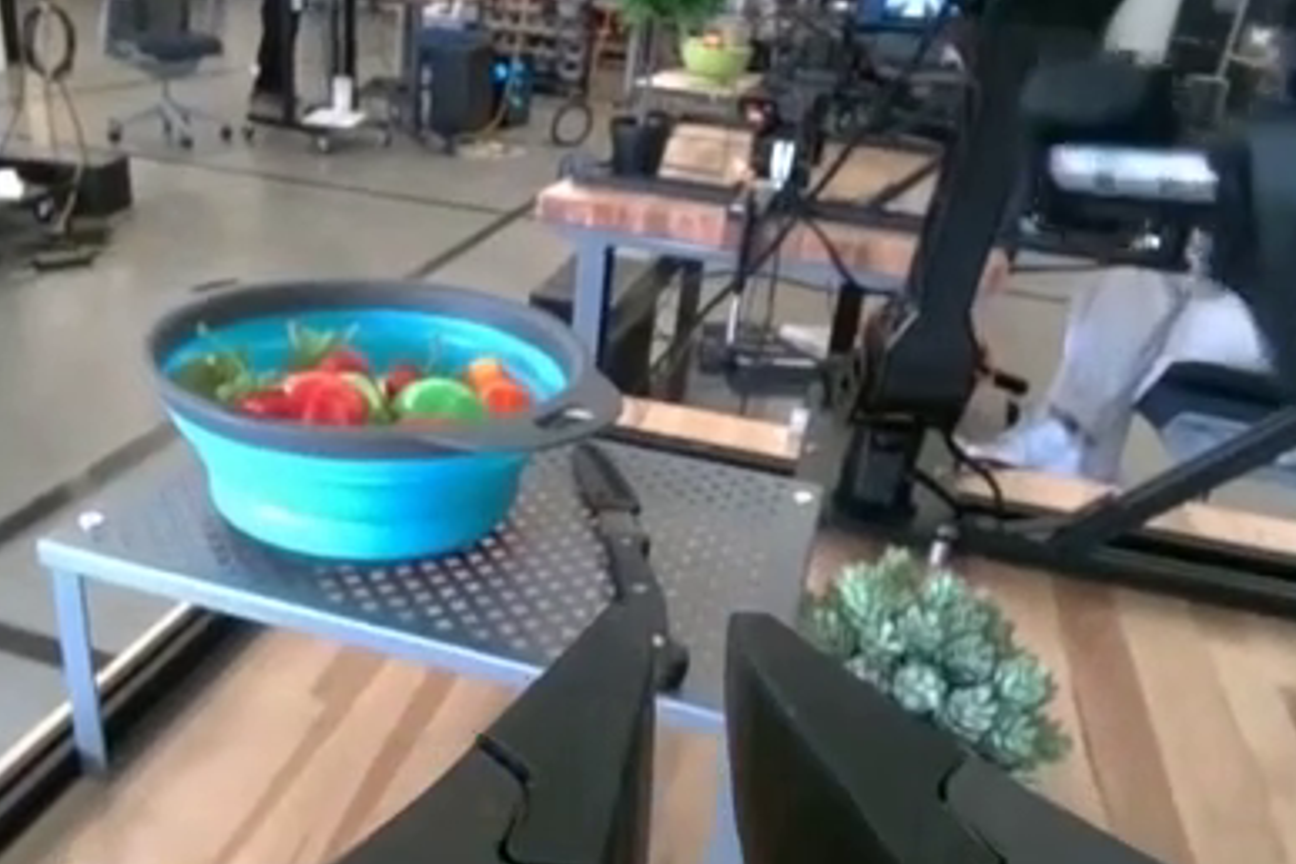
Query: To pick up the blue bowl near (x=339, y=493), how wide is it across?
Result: About 0.174 m, judging by the image.
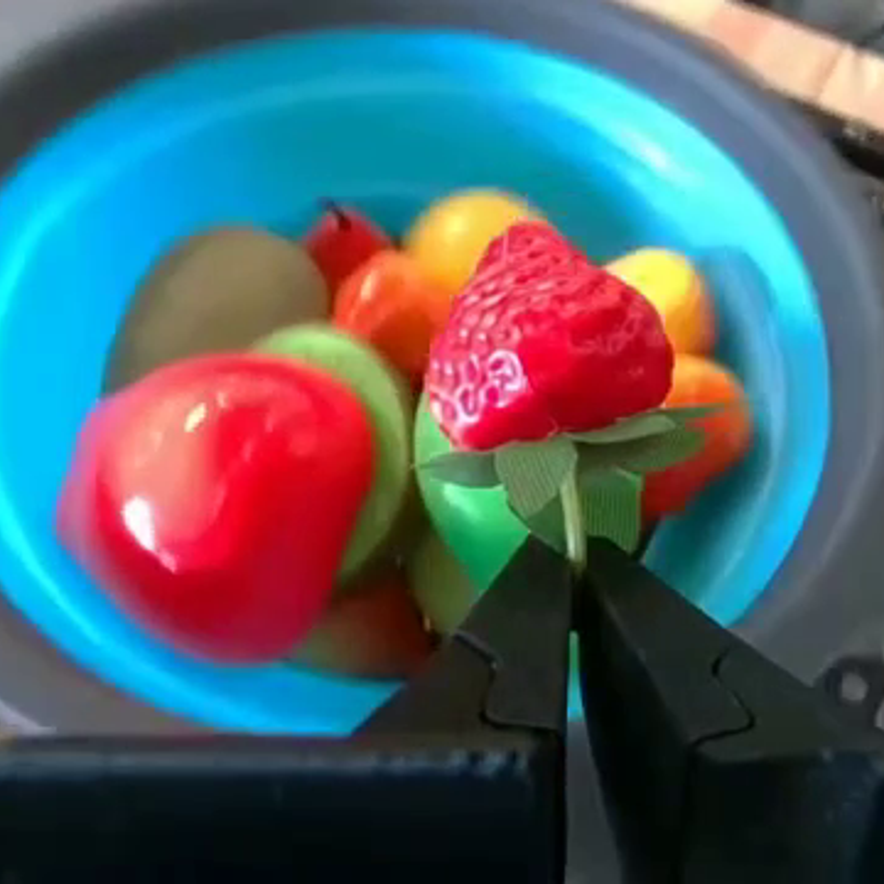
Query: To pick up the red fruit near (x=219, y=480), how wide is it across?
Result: About 0.050 m, judging by the image.
